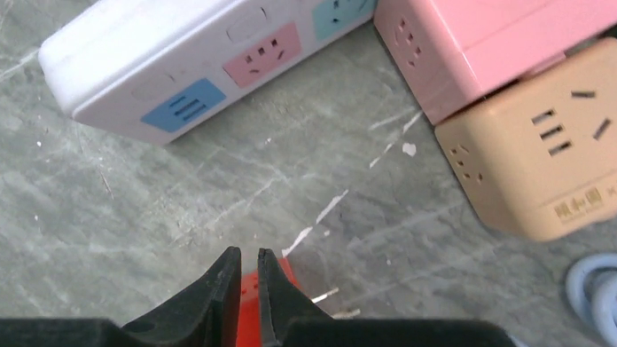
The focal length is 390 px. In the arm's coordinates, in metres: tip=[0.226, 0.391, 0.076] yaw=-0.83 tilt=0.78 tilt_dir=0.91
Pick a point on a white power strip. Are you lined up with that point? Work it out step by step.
White power strip: pixel (155, 59)
Going straight down, the gripper lands at: (272, 229)
Offset right in the image ≈ -0.028 m
Offset up in the image ≈ 0.070 m
Image right, in the arm's axes = (cos(yaw), sin(yaw)) = (cos(-0.83), sin(-0.83)) = (0.675, -0.738)
Image up, in the arm's axes = (-sin(yaw), cos(yaw)) = (0.738, 0.675)
Move = offset right × image right + offset up × image up = -0.028 × (0.675, -0.738) + 0.070 × (0.738, 0.675) = (0.033, 0.068) m
New position = tip + move = (0.226, 0.391) + (0.033, 0.068) = (0.259, 0.459) m
Length of the move = √(0.033² + 0.068²) = 0.076 m
Lined up (within 0.02 m)? 0.076 ≥ 0.02, so no
